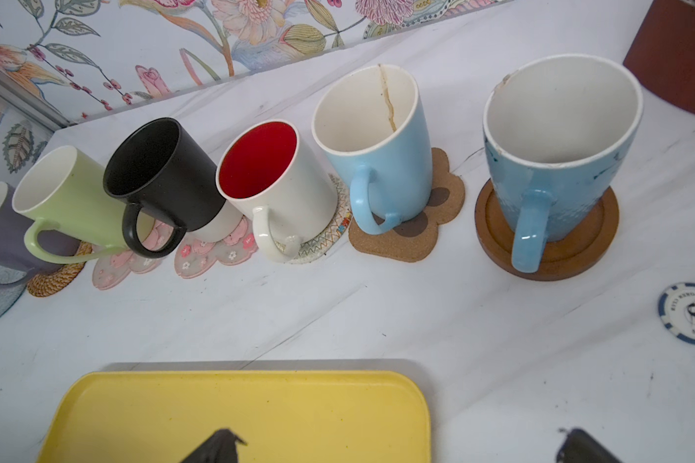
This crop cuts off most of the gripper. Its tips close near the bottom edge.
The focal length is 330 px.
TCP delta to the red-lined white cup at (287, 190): 8.7 cm to the left / 1.1 cm up / 21.2 cm forward
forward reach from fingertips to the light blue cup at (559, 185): 11.6 cm
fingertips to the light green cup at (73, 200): 43.3 cm
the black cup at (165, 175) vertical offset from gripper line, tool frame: 1.6 cm up
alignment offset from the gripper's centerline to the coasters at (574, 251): 14.0 cm to the right / 2.2 cm down
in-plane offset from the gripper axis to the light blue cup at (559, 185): 9.2 cm to the right / 4.0 cm up
